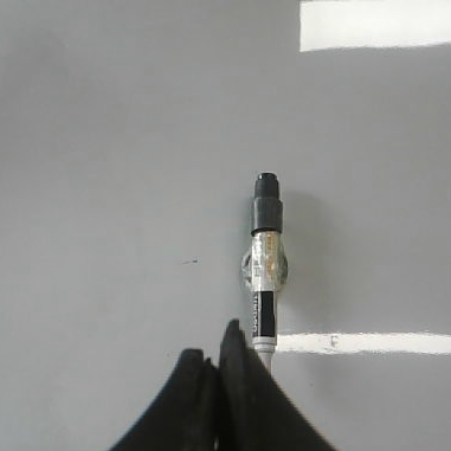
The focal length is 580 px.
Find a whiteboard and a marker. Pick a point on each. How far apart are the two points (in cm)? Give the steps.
Whiteboard: at (56, 214), depth ~ 39.7 cm
Marker: at (266, 263), depth ~ 35.9 cm
Difference in the image plane ~ 14.5 cm
Depth difference = 39.7 - 35.9 = 3.8 cm
Straight-line distance = sqrt(difference in the image plane**2 + depth difference**2) = sqrt(14.5**2 + 3.8**2) = 15.0 cm
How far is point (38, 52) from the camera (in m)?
0.426
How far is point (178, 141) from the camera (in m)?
0.407
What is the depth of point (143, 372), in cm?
37.1
